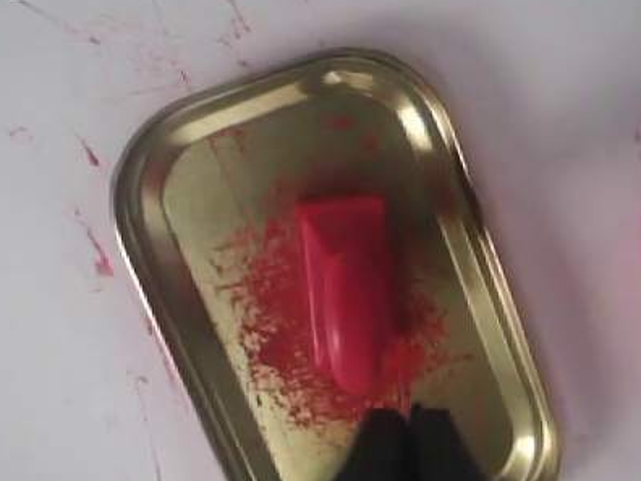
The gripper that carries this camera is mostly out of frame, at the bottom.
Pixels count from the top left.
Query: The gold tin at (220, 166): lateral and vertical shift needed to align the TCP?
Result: left: 0.045 m / up: 0.023 m
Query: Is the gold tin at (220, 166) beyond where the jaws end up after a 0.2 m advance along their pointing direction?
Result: no
